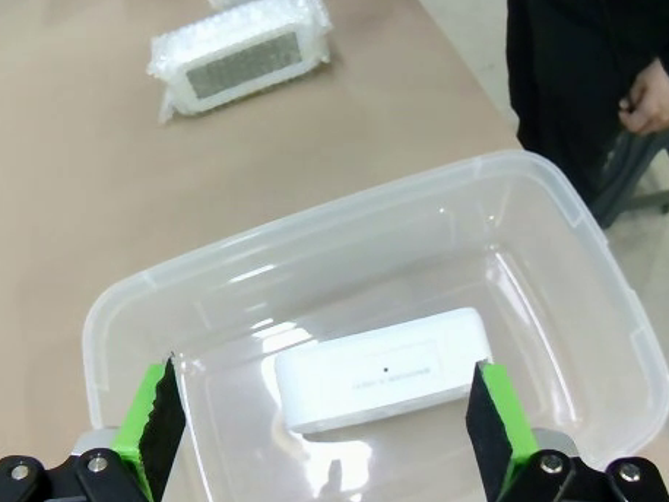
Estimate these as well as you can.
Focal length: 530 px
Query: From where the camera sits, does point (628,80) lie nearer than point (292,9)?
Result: no
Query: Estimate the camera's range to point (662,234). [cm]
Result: 137.5
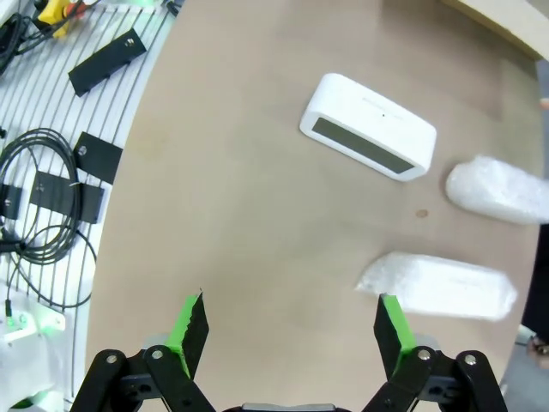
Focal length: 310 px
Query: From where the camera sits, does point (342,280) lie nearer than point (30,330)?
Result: yes
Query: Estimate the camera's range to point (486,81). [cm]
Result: 36.6
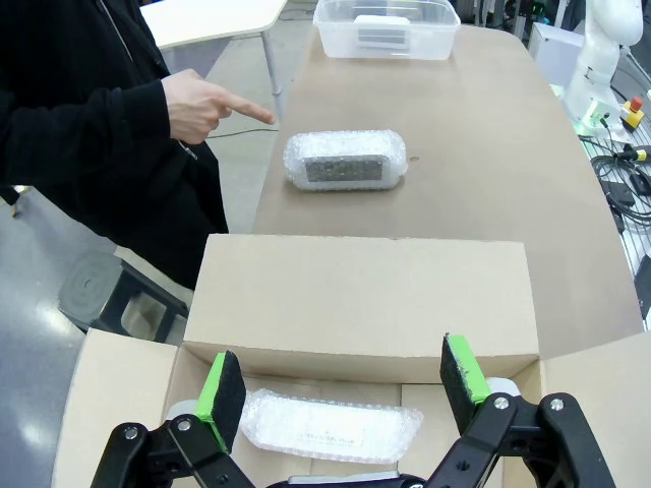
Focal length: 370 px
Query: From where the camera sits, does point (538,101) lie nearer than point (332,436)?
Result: no
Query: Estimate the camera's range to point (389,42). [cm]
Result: 70.7
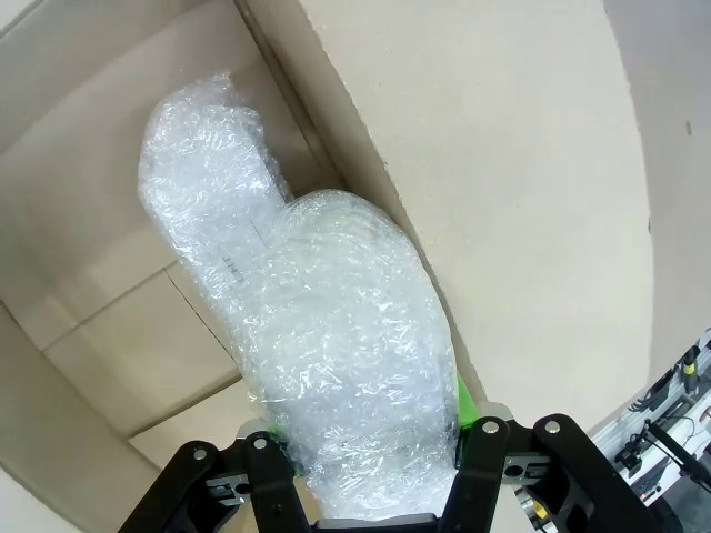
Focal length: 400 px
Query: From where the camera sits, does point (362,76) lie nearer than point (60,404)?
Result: yes
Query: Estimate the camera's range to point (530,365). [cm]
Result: 18.9
